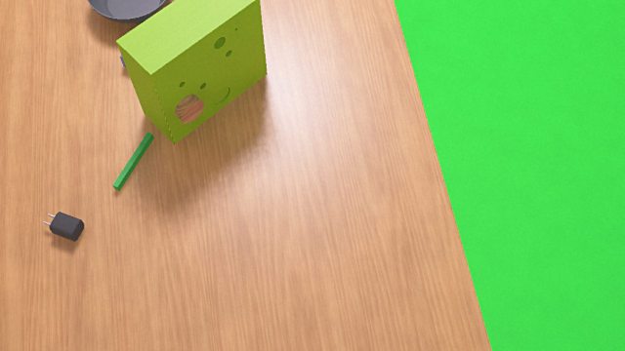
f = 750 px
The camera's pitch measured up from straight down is 27°.
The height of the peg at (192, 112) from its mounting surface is 1.5 cm.
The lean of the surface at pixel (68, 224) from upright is 90°.
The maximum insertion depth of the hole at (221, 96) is 0.4 cm.
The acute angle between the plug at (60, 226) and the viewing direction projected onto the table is 68°.
